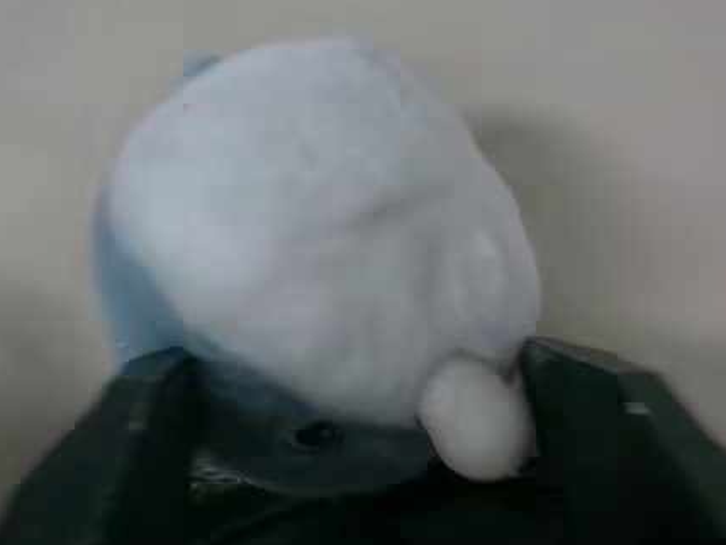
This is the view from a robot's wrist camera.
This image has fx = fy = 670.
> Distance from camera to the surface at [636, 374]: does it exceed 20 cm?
no
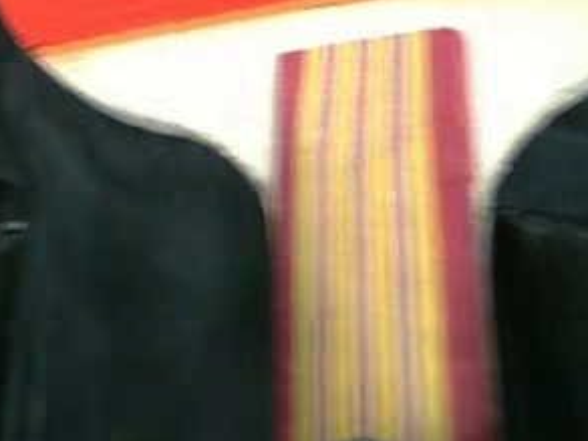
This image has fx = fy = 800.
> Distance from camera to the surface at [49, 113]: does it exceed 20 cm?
no
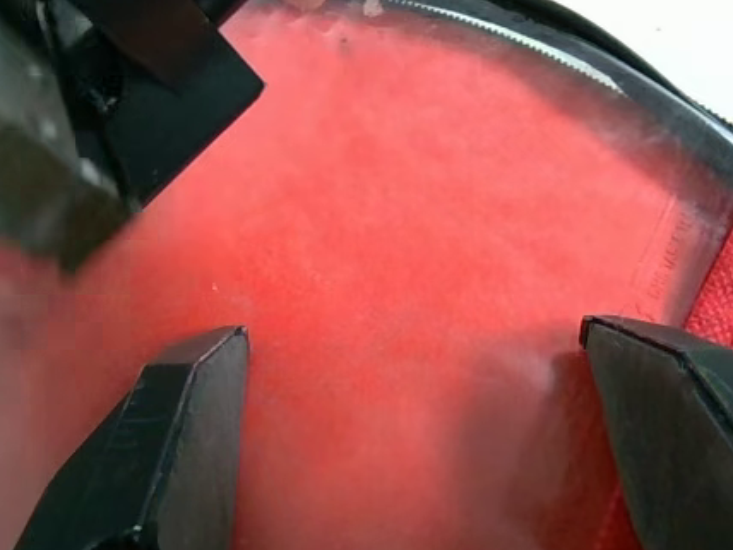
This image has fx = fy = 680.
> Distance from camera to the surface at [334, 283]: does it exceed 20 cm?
no
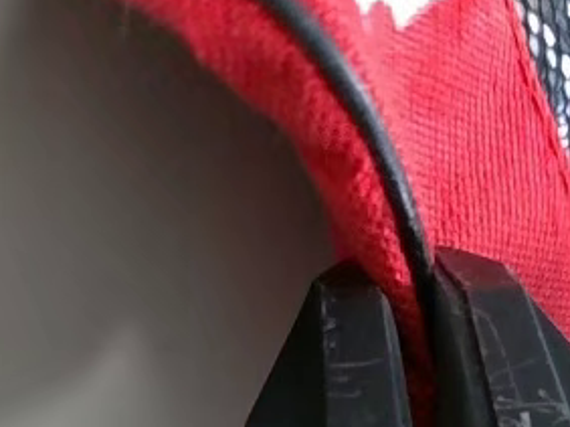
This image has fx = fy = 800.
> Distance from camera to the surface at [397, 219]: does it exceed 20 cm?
no
